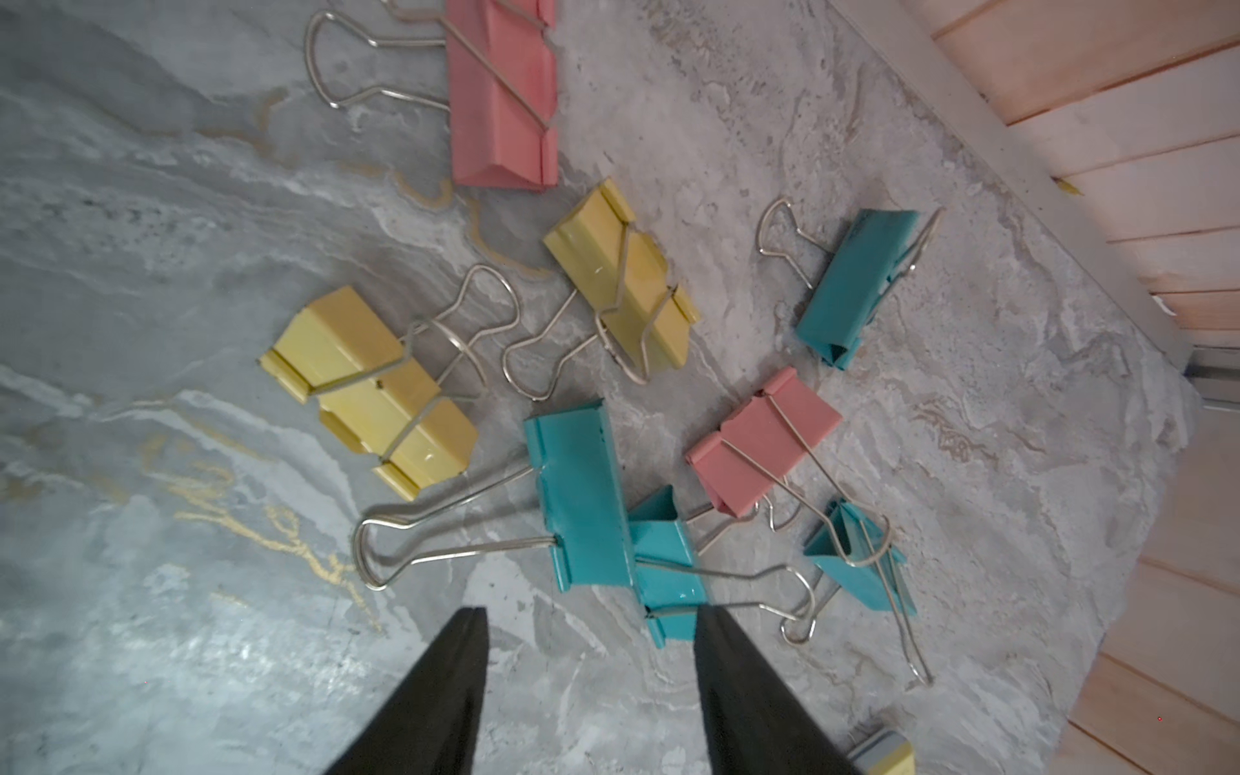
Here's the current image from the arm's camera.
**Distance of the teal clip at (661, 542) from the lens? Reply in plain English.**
Relative to the camera, the teal clip at (661, 542) sits at a depth of 0.143 metres.

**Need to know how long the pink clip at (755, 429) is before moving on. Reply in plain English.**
Along its longest axis, the pink clip at (755, 429) measures 0.052 metres.

